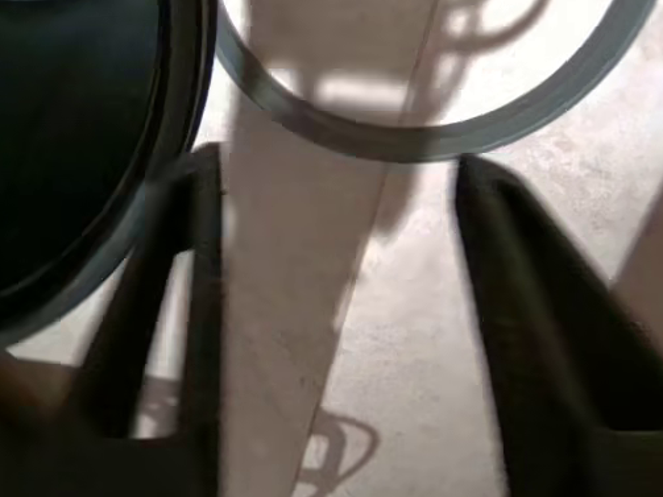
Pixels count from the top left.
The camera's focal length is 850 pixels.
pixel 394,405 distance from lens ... 0.656 m
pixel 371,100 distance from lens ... 0.501 m
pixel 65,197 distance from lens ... 0.294 m
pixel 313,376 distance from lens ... 0.635 m
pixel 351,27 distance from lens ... 0.474 m
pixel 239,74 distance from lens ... 0.486 m
